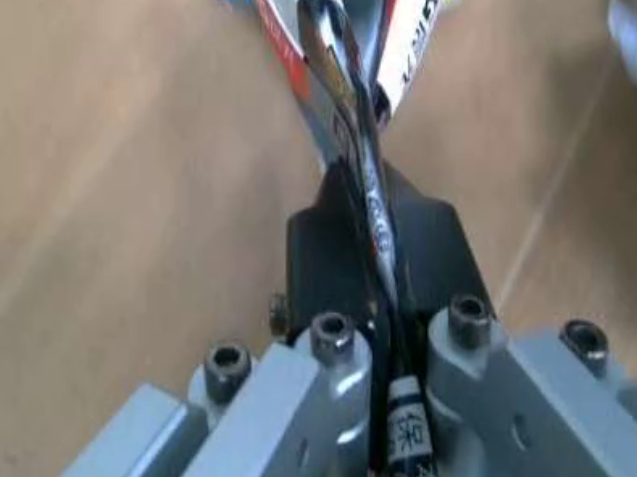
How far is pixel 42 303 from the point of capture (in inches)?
7.74

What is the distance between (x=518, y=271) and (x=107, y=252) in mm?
150

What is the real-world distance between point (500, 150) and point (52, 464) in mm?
176

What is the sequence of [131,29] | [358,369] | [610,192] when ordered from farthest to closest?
[131,29] → [610,192] → [358,369]

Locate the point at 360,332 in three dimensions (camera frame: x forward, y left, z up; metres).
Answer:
(0.098, -0.008, -0.013)

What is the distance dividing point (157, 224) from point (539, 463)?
0.158m

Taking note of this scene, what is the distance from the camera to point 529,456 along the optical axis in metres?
0.078

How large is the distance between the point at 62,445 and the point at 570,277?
17.8cm

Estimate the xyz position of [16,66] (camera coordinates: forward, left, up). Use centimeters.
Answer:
(22.5, 13.6, 5.8)

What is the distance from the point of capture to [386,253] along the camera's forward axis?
0.352 ft

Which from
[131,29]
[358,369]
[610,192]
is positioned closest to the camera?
[358,369]

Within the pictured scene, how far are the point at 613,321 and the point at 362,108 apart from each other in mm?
108

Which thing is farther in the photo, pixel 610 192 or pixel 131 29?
pixel 131 29

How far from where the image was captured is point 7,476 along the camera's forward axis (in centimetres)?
18.2

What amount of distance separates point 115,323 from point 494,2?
0.168 metres

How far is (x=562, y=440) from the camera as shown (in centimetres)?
7.0

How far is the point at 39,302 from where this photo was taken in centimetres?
19.7

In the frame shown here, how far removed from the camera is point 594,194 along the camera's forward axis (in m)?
0.178

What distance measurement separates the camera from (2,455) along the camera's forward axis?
18.4cm

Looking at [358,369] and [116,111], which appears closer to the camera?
[358,369]

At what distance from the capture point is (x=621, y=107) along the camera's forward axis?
0.182 metres

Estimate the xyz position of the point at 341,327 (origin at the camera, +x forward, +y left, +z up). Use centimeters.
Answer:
(9.3, -0.4, -1.2)
